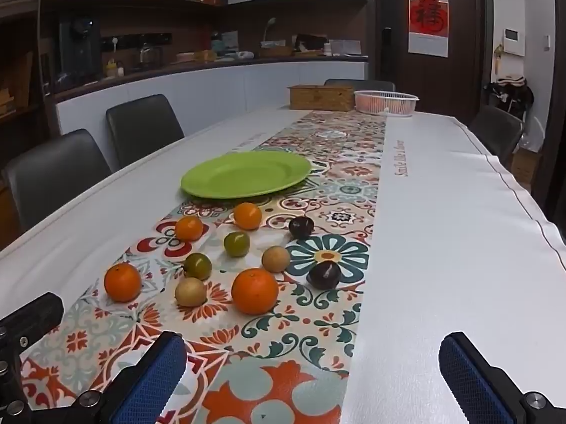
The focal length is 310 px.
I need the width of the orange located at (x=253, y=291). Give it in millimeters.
39mm
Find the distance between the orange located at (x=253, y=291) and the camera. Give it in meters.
0.242m
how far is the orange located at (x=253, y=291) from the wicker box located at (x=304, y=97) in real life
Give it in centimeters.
110.5cm
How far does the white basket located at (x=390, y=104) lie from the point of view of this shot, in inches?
41.9in
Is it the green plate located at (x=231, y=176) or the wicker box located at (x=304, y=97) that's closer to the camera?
the green plate
